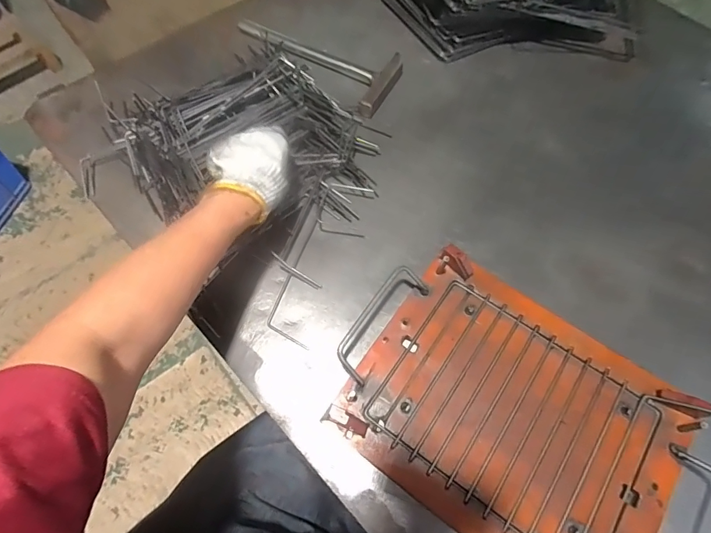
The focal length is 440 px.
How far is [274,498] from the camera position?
0.510m

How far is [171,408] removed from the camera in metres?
1.096

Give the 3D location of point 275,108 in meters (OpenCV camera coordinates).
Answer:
(-0.107, -0.209, 0.574)

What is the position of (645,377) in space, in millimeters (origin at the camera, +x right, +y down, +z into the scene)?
(304, 117, 476)

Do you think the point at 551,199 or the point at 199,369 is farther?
the point at 199,369

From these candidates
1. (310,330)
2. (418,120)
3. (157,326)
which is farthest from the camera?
(418,120)

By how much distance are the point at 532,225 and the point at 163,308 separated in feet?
1.477

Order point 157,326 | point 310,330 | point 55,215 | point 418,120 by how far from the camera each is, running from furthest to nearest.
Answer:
point 55,215 → point 418,120 → point 310,330 → point 157,326

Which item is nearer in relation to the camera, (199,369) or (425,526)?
(425,526)

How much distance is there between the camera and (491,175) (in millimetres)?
602

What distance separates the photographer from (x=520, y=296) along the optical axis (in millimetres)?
508

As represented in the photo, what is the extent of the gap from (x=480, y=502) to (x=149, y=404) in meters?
0.943

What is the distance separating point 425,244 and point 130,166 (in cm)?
38.9

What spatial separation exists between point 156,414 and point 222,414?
16.3 cm

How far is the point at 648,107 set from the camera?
2.259 ft

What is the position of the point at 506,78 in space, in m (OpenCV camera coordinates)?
(0.229, -0.286, 0.680)

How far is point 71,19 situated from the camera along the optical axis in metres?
1.559

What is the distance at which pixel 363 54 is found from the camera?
0.722 m

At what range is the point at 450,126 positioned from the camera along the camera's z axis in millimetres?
630

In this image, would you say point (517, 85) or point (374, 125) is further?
point (517, 85)

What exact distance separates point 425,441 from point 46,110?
0.664 m

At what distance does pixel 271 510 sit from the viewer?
1.599ft

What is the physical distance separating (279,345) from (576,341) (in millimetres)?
323
